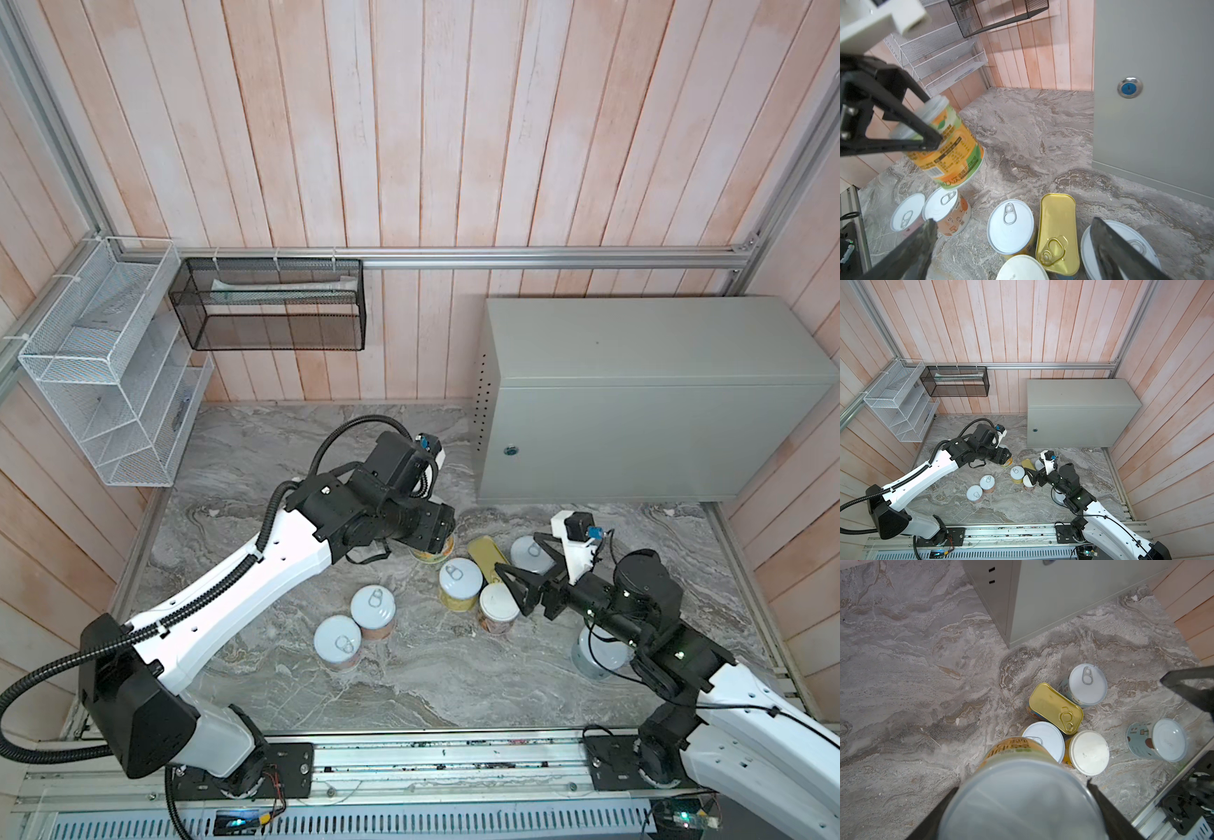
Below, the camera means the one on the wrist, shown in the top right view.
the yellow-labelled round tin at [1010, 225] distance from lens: 23.8 cm
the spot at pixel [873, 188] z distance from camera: 48.2 cm
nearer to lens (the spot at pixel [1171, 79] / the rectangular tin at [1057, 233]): the spot at pixel [1171, 79]
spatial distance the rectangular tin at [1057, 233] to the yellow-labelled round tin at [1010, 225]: 6.8 cm
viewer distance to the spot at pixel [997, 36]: 68.9 cm
